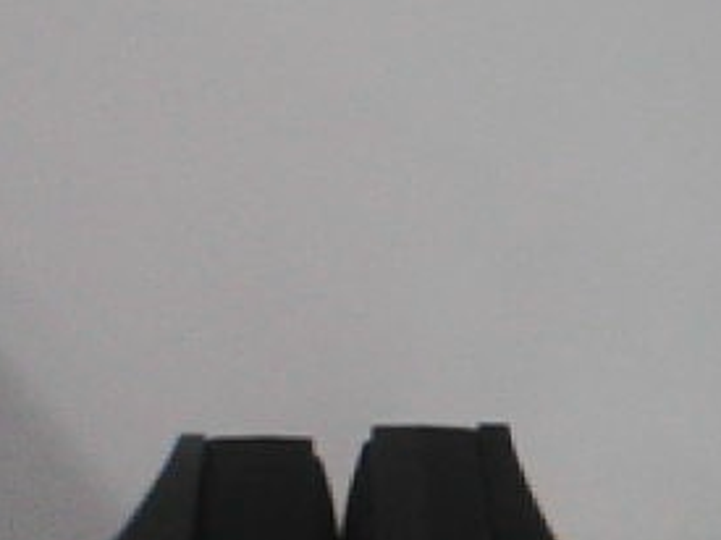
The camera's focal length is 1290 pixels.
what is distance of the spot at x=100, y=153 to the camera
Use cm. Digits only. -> 73.8
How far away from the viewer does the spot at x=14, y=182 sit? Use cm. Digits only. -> 74.0
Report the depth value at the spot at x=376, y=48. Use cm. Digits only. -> 73.2
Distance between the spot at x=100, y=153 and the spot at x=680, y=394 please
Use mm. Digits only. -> 374
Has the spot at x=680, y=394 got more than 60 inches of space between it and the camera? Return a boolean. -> false
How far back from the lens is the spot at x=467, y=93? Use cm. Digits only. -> 74.1
